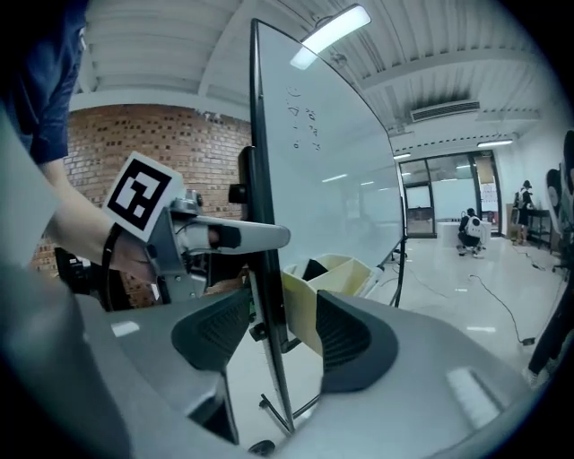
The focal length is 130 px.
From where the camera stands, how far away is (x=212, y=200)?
1166 mm

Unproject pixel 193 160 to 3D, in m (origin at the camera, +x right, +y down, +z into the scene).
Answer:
(-0.872, -0.608, 1.029)

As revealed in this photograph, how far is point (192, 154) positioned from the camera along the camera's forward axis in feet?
3.340

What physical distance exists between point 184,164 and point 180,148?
166 mm

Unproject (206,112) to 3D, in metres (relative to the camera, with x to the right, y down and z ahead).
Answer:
(-0.859, -1.205, 1.053)

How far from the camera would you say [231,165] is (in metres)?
1.293

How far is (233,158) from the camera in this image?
1305 millimetres

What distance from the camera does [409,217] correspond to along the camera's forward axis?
9.768 feet

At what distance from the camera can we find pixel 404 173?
9.573 ft

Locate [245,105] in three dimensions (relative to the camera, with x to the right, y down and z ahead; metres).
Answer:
(-0.538, -1.538, 1.341)

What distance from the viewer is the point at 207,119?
1.071 meters

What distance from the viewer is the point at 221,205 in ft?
4.042

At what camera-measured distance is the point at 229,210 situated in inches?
50.44
